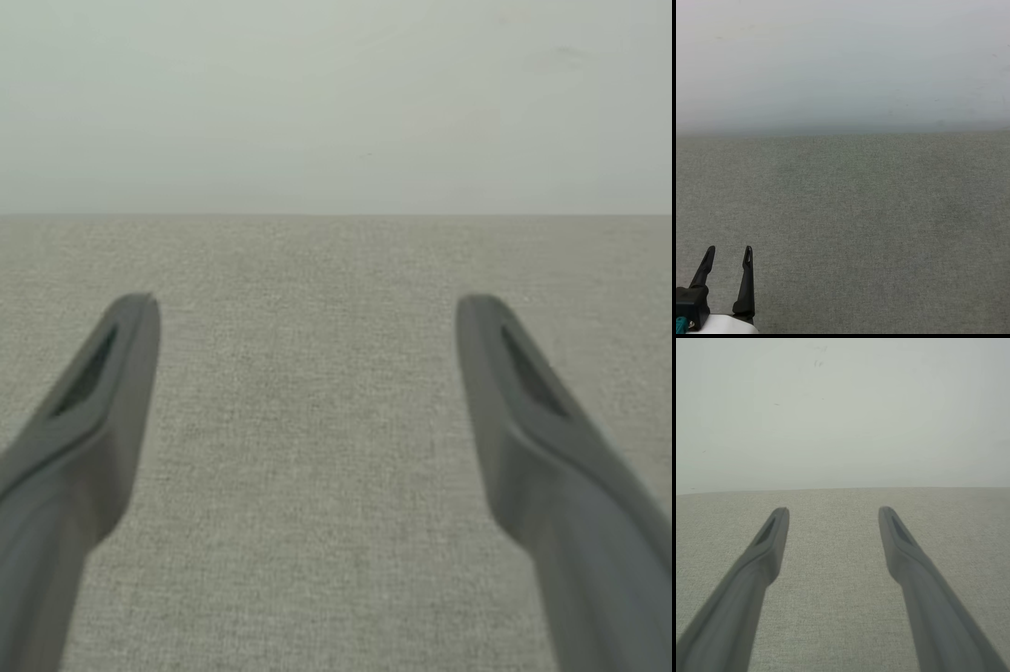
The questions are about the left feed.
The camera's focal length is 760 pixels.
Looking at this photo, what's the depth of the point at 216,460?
Around 317 millimeters
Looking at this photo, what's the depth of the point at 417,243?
Around 475 millimeters
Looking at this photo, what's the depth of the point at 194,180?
Around 685 millimeters
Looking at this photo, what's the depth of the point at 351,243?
Around 477 millimeters
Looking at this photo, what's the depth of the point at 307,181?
Around 681 millimeters
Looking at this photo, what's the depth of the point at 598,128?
Around 638 millimeters
